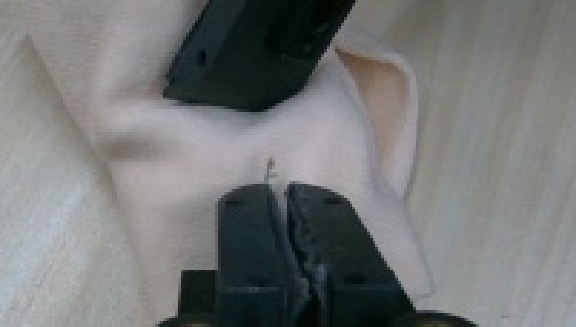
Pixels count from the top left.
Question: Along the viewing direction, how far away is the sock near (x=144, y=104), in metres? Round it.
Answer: ~0.11 metres

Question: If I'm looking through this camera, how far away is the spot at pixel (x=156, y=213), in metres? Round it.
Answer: ~0.10 metres

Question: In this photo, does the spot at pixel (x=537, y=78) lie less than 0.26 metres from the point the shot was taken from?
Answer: yep

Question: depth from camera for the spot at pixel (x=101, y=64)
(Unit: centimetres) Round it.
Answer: ~11 centimetres

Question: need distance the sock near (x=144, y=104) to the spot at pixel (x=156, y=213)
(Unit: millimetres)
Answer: ~21 millimetres

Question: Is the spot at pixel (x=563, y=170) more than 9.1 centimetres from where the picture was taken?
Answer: yep

